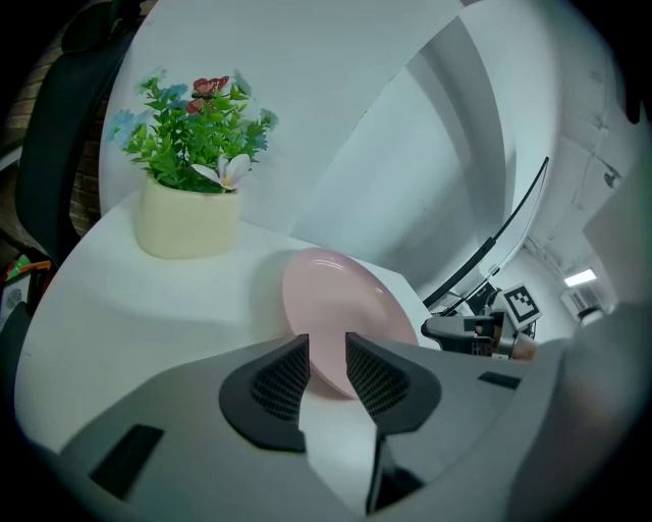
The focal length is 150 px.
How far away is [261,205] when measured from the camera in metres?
0.249

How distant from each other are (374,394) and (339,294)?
19.0cm

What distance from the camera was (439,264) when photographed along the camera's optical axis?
1.124m

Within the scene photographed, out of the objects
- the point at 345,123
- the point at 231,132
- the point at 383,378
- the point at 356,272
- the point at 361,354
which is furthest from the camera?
the point at 356,272

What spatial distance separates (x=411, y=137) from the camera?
40.1 cm

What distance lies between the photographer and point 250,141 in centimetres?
15.1

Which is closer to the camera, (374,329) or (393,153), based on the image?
(374,329)

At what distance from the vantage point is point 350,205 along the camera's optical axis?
1.727ft

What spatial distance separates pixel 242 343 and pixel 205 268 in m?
0.095

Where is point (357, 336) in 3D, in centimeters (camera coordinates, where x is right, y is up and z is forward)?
(1.9, -5.3, 9.9)

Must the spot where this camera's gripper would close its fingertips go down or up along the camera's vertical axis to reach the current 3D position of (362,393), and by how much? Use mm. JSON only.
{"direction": "down", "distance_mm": 38}

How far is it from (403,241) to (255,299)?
784 millimetres

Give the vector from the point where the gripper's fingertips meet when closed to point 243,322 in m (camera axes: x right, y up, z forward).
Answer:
(-0.093, -0.010, 0.027)

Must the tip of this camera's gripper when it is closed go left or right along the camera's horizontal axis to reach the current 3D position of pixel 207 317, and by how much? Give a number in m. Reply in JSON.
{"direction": "left", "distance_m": 0.121}

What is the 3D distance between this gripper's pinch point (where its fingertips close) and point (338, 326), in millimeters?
108

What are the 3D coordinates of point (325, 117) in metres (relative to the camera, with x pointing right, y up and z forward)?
(-0.006, 0.217, 0.185)

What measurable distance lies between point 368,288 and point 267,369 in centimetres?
27.8

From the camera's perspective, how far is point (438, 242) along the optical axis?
2.903 ft

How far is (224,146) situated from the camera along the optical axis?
111 mm

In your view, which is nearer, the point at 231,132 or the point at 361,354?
the point at 361,354

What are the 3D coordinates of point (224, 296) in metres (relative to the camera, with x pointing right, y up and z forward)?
(-0.111, -0.039, 0.143)

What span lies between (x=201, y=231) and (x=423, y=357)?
0.210 meters

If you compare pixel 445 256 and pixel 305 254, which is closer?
pixel 305 254

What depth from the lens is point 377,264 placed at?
0.833 m

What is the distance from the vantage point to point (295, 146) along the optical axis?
0.204 m

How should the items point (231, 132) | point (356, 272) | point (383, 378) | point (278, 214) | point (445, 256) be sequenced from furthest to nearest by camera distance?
1. point (445, 256)
2. point (356, 272)
3. point (278, 214)
4. point (231, 132)
5. point (383, 378)

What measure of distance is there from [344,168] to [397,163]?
0.670ft
